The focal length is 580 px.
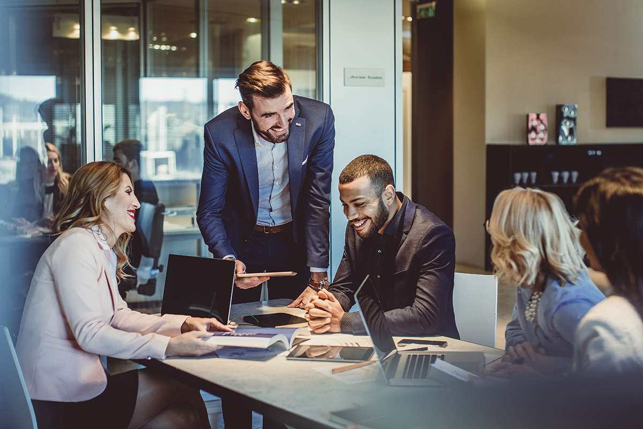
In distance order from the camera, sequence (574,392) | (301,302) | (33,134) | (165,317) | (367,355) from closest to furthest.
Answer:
(574,392) < (367,355) < (165,317) < (301,302) < (33,134)

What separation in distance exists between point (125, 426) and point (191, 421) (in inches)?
9.5

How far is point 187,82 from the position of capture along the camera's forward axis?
4.32 metres

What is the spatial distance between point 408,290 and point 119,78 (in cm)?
262

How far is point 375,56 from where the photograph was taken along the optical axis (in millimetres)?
3707

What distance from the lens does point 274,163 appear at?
9.12ft

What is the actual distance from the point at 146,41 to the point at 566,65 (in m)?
5.97

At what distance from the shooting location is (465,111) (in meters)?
7.76

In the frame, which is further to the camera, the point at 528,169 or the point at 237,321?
the point at 528,169

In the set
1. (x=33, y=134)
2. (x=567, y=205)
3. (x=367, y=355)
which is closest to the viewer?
(x=367, y=355)

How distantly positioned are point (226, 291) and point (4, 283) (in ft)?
7.64

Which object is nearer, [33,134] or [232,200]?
[232,200]

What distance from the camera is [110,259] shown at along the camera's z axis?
2.04 meters

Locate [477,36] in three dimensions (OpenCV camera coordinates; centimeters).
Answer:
(203, -231, 752)

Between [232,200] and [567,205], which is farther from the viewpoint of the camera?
[567,205]

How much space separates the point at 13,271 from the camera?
3662 mm

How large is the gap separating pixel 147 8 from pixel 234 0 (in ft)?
2.19

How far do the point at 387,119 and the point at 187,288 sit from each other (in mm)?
2046

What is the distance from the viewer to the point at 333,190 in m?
3.67

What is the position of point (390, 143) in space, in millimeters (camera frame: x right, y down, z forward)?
(454, -465, 3781)

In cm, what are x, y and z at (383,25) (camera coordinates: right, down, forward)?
(40, -121, 371)

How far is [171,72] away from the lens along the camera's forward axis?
4250 mm

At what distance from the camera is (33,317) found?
1794mm
